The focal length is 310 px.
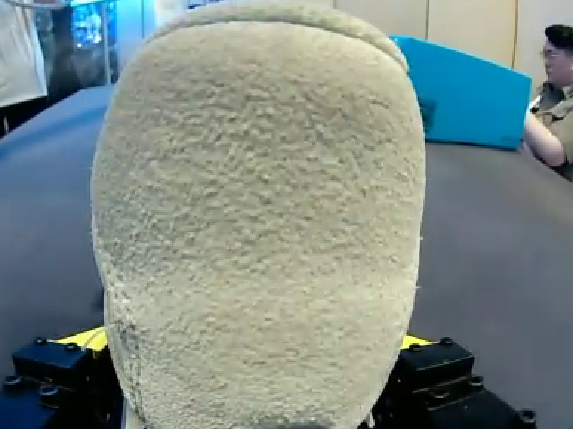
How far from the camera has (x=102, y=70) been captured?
1650 millimetres

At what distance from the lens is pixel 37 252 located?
159 millimetres

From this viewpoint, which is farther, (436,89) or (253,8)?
(436,89)

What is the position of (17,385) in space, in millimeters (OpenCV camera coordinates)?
(-65, 44, 47)

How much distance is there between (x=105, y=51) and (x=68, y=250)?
208.0 centimetres

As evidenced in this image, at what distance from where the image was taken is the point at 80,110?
50.0 centimetres

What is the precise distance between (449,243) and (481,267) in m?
0.031

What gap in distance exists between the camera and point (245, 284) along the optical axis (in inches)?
2.22

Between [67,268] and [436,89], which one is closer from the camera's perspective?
[67,268]

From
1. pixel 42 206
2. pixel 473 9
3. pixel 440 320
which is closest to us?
pixel 440 320

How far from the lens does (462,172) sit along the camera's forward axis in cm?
32.8

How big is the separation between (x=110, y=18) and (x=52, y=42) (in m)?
0.449

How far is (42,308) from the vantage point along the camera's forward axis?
0.123 meters

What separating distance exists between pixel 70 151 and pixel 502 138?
662 millimetres

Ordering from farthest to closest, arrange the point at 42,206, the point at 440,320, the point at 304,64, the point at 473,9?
the point at 473,9
the point at 42,206
the point at 440,320
the point at 304,64

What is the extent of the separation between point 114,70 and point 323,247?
2.215 m

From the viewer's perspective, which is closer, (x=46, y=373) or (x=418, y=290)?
(x=46, y=373)

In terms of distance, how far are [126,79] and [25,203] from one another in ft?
0.823

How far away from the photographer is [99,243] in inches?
2.31

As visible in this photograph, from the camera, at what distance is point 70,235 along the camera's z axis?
178 millimetres

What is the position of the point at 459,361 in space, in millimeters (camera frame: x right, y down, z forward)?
(48, 39, 68)

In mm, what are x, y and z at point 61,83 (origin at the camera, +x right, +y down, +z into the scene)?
(-1486, -902, 1565)

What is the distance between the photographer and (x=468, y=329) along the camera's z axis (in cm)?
14.0
